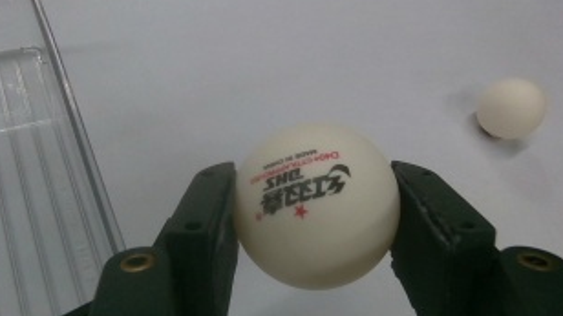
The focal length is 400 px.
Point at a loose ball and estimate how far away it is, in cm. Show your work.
Position in the image: (512, 108)
Edge pixels: (511, 79), (511, 137)
Apparent span = 137 - 79 = 58 px
True span: about 3.7 cm
Depth = focal length * true span / apparent span = 400 * 3.7 / 58 = 25.5 cm
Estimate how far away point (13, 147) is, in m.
0.20
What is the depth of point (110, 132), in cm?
21.2
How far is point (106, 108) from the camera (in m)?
0.22
